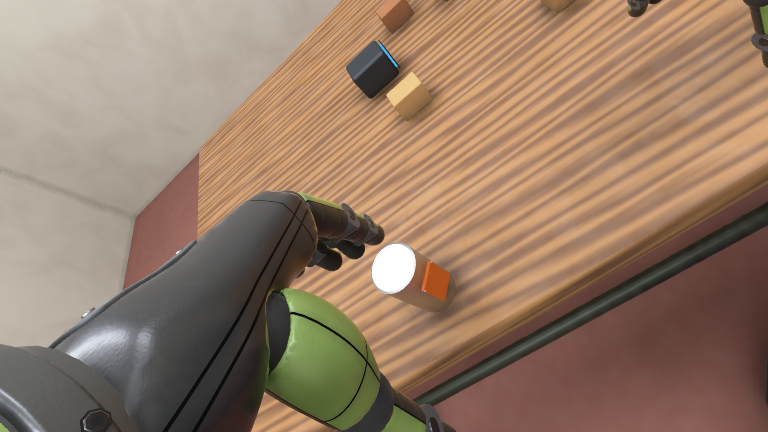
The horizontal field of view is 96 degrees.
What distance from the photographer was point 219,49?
2.941m

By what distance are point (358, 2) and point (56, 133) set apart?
3.358 meters

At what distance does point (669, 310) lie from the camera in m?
0.977

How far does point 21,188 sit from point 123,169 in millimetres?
767

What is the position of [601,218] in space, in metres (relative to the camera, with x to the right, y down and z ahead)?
(0.266, 0.003, 0.428)

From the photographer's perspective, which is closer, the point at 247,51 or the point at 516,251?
the point at 516,251

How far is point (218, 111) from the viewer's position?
3309 mm

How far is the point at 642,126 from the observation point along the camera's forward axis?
0.444 metres

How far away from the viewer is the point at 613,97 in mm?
480

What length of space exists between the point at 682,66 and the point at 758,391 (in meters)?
0.875

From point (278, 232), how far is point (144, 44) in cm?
348.9

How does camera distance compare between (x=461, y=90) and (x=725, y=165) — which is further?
(x=461, y=90)

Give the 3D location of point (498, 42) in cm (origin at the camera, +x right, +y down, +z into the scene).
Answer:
(21.1, -32.0, 64.6)

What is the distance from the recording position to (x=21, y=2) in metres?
2.360

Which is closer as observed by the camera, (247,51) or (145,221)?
(247,51)

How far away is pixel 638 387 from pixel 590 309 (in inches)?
11.75

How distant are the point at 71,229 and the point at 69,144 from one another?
773 mm

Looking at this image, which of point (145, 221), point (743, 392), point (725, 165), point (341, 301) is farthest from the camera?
point (145, 221)

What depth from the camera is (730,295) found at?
919mm

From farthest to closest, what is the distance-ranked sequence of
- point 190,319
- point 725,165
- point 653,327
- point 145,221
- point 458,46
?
point 145,221, point 653,327, point 458,46, point 725,165, point 190,319

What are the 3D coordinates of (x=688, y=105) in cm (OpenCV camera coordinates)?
(36.8, -13.3, 42.3)

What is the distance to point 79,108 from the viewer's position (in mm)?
2919

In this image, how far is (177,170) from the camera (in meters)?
3.606
